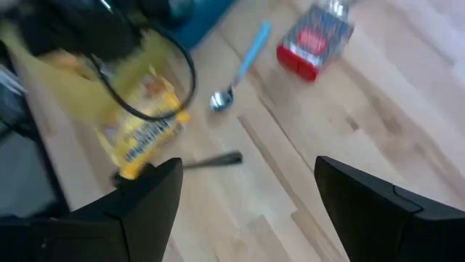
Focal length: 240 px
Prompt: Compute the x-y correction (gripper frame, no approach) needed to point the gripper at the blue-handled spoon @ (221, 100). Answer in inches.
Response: In the gripper frame, pointing the fingers straight at the blue-handled spoon @ (221, 100) calls for a shift of 1.0 inches to the left and 1.1 inches down.

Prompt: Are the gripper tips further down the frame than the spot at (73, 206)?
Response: No.

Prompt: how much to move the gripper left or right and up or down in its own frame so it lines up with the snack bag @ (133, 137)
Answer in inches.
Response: Aligning the claw with the snack bag @ (133, 137) in the gripper's frame takes 6.0 inches to the left and 3.0 inches down.

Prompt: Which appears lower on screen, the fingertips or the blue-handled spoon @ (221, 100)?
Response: In the picture, the fingertips appear lower than the blue-handled spoon @ (221, 100).

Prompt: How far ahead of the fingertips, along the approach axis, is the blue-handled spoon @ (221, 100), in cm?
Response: I'd say 24.9 centimeters.

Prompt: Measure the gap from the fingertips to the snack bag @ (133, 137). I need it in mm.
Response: My estimate: 274 millimeters.

